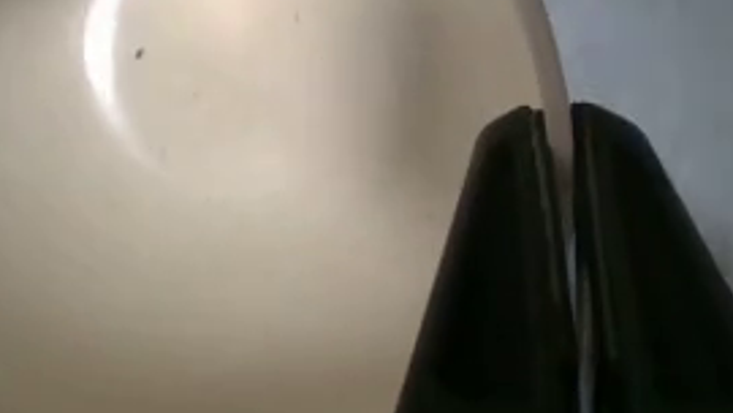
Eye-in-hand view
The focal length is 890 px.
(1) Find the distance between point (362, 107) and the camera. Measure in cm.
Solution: About 17.7 cm
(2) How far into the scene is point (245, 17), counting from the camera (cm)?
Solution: About 18.4 cm
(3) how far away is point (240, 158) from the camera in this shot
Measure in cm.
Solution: About 19.2 cm
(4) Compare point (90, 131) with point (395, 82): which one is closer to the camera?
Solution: Point (395, 82)
